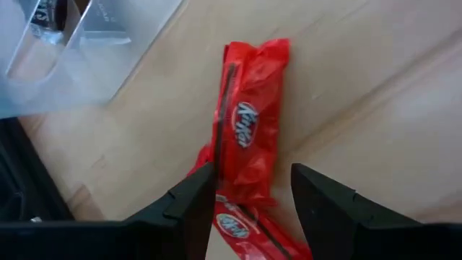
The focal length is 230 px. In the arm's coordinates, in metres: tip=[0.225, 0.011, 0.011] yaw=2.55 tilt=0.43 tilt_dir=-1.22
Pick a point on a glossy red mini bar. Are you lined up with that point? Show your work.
Glossy red mini bar: at (248, 123)
Spot straight below the gripper: (256, 171)
Offset right in the image ≈ -0.004 m
Offset up in the image ≈ 0.022 m
Image right, in the arm's axes = (cos(yaw), sin(yaw)) = (cos(2.55), sin(2.55)) = (-0.830, 0.558)
Image up, in the arm's axes = (-sin(yaw), cos(yaw)) = (-0.558, -0.830)
Move = offset right * image right + offset up * image up = -0.004 * (-0.830, 0.558) + 0.022 * (-0.558, -0.830) = (-0.009, -0.020) m
Target = tip + move = (0.225, 0.011) + (-0.009, -0.020) = (0.216, -0.009) m
Length of the move = sqrt((-0.009)^2 + (-0.020)^2) = 0.022 m
Lined up (within 0.02 m)? 0.022 >= 0.02, so no
